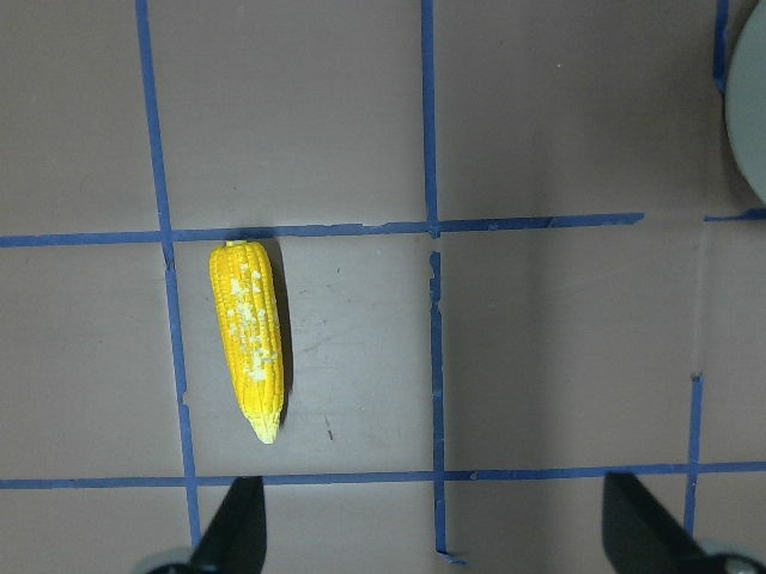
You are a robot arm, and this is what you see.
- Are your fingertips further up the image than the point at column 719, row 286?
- nope
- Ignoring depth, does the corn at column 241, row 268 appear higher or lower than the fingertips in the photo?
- higher
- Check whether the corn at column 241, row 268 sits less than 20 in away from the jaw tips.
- yep
